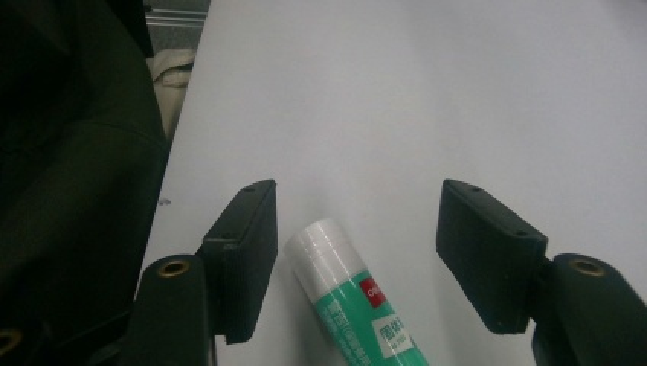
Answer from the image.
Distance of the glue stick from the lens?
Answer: Roughly 0.121 m.
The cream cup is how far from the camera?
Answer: I can't answer that: there isn't a cream cup in the photo.
